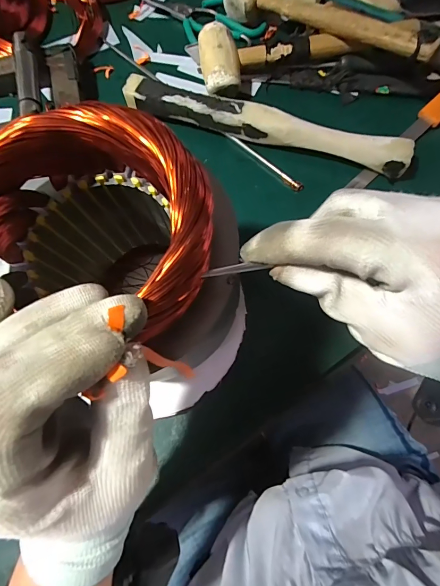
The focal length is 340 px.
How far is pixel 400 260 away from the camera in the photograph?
13.4 cm

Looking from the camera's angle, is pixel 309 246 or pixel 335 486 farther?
pixel 335 486

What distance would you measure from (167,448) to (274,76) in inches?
17.56

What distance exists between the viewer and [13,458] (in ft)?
0.360

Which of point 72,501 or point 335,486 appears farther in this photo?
point 335,486

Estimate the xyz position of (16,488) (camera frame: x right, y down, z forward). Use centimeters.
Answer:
(-7.0, 6.7, 11.7)

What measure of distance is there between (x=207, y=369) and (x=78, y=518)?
0.628 feet

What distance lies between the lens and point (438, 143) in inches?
15.44

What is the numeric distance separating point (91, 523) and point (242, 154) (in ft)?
1.210

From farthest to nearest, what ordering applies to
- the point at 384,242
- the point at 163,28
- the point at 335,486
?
the point at 163,28, the point at 335,486, the point at 384,242

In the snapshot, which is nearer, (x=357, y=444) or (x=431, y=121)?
(x=431, y=121)

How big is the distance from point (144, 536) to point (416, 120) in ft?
1.620

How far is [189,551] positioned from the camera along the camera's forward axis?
434 millimetres

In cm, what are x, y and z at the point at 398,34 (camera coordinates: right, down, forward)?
(18.8, -27.2, 35.9)

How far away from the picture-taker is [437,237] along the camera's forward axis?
134mm

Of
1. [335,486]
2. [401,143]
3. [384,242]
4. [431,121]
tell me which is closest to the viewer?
[384,242]

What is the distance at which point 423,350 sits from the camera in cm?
15.3

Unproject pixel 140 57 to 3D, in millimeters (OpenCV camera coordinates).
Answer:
(-105, -312, 452)

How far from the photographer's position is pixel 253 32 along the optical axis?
0.452 metres

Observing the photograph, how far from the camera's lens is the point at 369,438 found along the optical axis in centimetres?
47.5

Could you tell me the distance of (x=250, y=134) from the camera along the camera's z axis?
0.385 metres

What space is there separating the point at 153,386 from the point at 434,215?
26.4 cm

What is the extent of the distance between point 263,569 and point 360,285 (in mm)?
249
